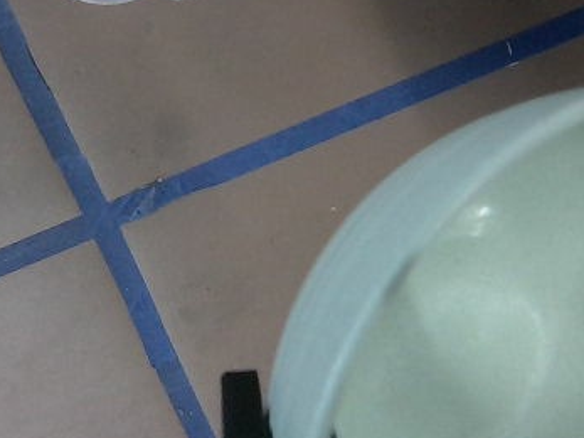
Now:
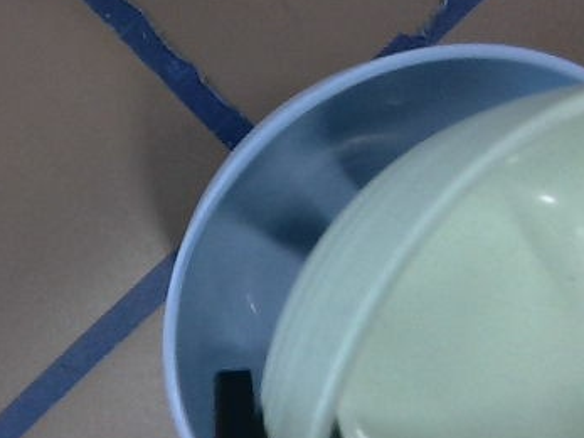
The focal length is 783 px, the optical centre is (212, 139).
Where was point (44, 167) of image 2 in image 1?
out of view
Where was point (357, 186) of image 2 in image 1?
out of view
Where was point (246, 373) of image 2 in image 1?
on the gripper
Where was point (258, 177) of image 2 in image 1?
out of view
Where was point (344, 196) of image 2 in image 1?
out of view
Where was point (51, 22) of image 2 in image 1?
out of view
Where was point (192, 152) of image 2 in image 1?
out of view
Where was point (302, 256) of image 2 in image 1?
out of view
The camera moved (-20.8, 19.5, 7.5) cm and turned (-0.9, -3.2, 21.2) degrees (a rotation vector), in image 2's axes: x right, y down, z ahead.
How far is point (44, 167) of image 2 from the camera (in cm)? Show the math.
Same point in image 1: out of view, so can't triangulate
Estimated depth ≈ 22.5 cm
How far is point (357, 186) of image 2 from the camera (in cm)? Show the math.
Same point in image 1: out of view, so can't triangulate
Estimated depth ≈ 21.6 cm
